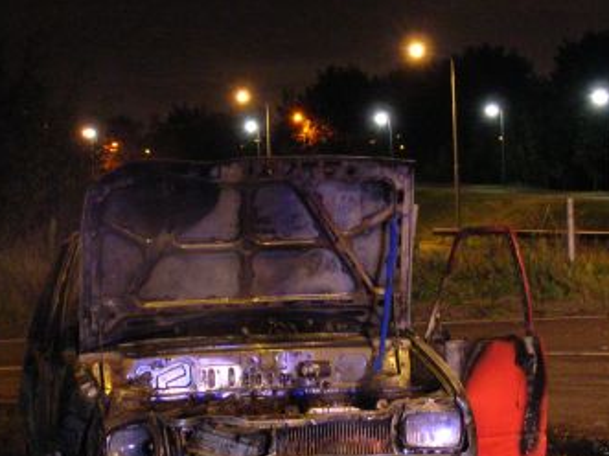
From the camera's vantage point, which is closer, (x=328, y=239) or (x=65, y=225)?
(x=328, y=239)

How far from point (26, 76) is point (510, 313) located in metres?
16.8

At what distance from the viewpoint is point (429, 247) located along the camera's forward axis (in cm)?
3284

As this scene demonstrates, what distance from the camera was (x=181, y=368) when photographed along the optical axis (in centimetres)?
667

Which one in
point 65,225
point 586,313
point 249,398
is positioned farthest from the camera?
point 65,225

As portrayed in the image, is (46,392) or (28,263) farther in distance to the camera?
(28,263)

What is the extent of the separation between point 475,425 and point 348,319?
103cm

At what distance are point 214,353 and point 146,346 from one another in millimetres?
411

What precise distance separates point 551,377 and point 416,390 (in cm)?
740

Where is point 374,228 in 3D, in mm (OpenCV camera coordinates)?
(404, 6, 7499)

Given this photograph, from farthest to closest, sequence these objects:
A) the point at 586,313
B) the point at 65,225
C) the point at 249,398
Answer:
the point at 65,225 → the point at 586,313 → the point at 249,398

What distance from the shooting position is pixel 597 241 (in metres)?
33.9

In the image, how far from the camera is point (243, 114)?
48.6 m

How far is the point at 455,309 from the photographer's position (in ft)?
68.6

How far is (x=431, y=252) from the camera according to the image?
28.7 meters

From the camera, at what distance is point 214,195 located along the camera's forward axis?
23.9 ft

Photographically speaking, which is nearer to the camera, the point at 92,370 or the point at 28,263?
the point at 92,370

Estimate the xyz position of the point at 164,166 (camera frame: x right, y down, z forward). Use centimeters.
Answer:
(-75, -33, 695)

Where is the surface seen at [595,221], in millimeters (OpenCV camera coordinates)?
(10637, -234, 47466)

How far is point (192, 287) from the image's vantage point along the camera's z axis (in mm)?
7411

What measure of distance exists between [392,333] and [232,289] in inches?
38.8

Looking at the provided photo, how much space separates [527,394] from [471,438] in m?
1.10

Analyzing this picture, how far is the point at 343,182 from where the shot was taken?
7329 millimetres
